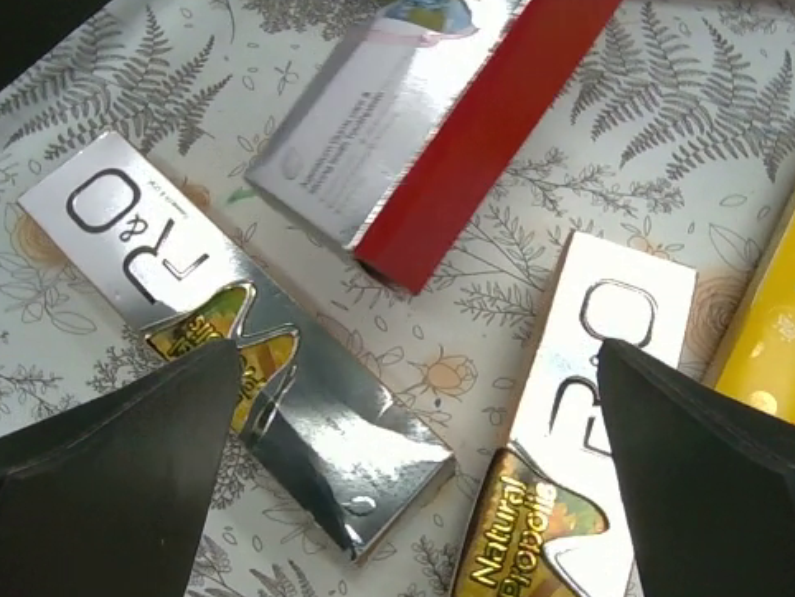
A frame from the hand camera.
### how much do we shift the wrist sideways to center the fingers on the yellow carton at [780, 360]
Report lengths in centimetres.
right by 12.3 cm

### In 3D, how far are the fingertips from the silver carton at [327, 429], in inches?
approx. 2.8 in

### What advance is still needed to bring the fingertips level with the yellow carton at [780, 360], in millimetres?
approx. 37 mm

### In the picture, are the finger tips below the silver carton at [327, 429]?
no

